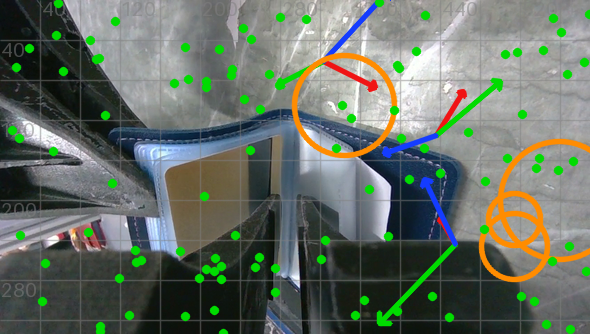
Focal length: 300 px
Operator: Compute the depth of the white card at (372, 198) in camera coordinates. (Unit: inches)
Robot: approximately 4.7 inches
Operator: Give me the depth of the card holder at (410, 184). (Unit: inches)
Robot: approximately 4.2 inches
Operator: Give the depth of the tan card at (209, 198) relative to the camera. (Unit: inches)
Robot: approximately 5.2 inches
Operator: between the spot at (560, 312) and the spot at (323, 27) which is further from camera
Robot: the spot at (323, 27)
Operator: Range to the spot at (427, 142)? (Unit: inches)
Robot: approximately 4.0 inches
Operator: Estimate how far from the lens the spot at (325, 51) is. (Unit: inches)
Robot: approximately 4.8 inches
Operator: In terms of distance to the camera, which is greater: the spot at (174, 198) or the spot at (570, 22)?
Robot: the spot at (174, 198)
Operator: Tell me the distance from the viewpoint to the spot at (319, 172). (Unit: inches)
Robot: approximately 5.3 inches
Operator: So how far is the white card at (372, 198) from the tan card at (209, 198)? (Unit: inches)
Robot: approximately 2.8 inches
